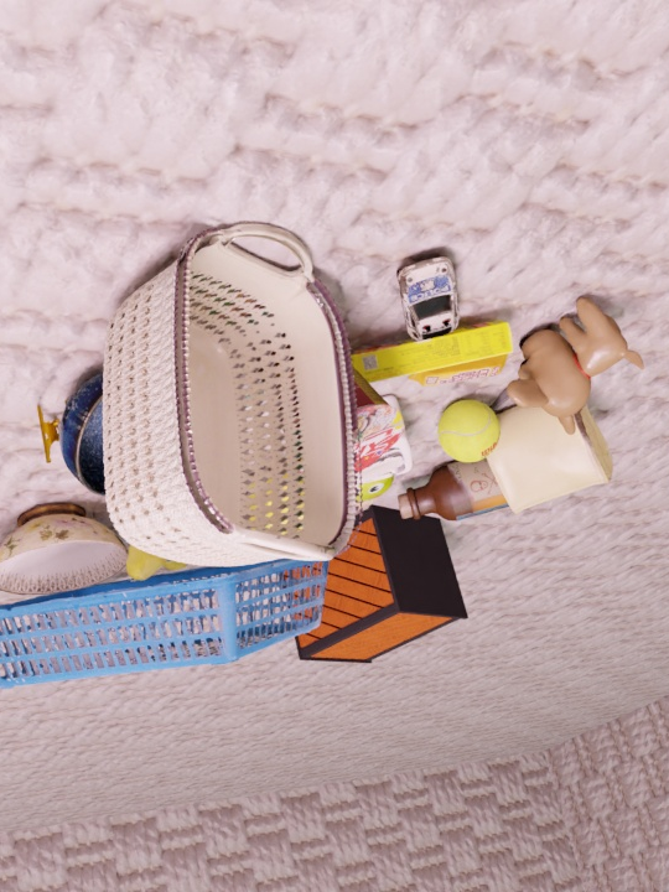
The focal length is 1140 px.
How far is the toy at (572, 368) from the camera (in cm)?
107.2
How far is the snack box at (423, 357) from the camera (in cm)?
103.4
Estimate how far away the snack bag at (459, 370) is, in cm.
110.7
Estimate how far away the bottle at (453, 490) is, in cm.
133.4
